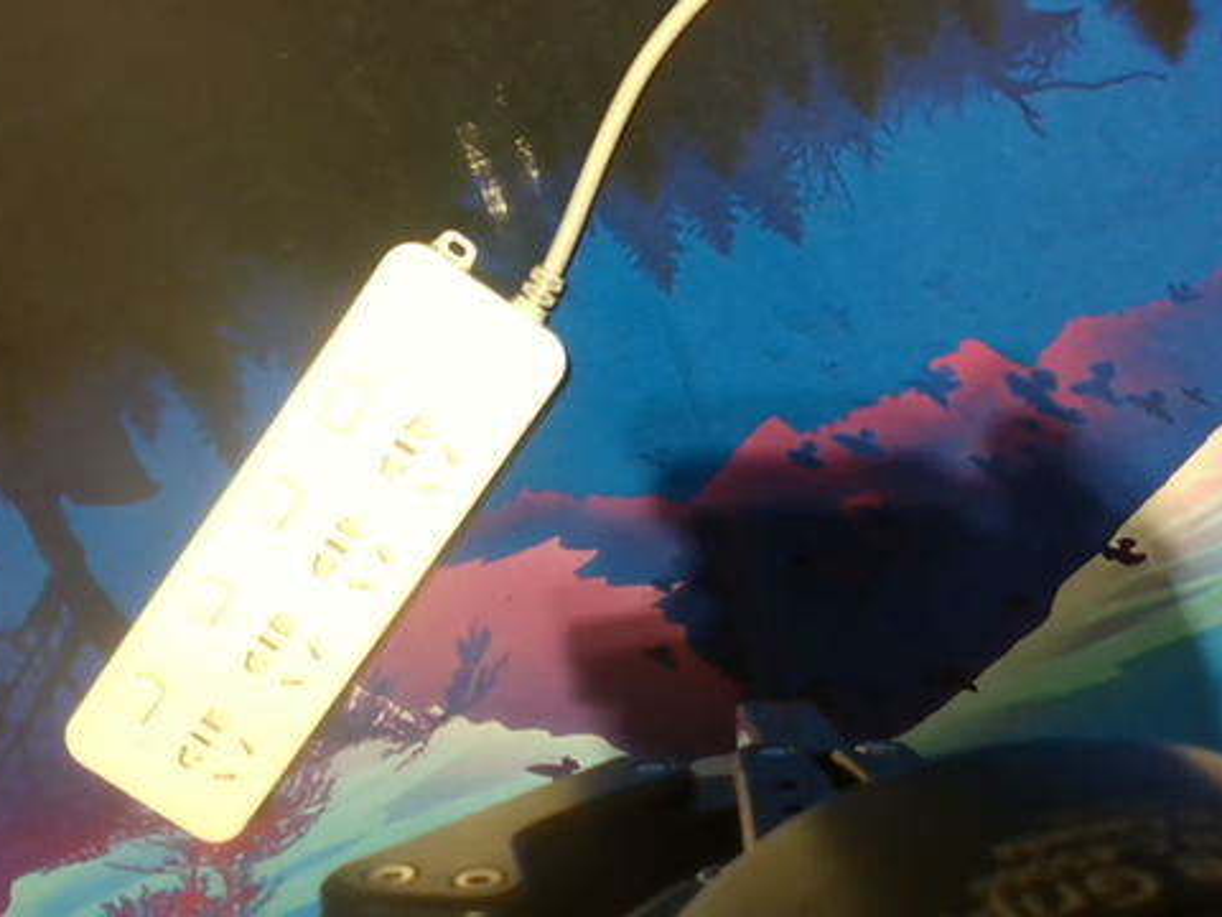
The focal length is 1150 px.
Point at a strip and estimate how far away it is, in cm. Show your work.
Location: (316, 541)
Edges: (330, 338), (506, 460)
Apparent size = √((506 - 330)² + (460 - 338)²) = 214 px
Physical size ≈ 7.4 cm
Distance = focal length × physical size / apparent size = 1150 × 7.4 / 214 = 39.8 cm
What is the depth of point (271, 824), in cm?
44.6
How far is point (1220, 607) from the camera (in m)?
0.44
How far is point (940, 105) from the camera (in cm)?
40.7
